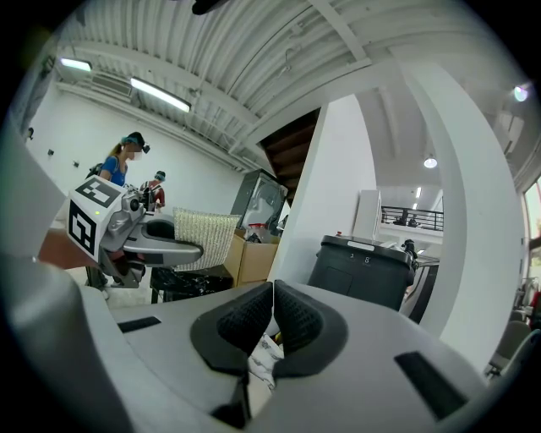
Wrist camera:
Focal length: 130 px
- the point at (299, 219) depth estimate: 88cm
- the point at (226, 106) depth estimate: 150cm
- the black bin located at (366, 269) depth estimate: 54cm
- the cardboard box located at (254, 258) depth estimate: 82cm
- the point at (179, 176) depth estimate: 246cm
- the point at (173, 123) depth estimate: 204cm
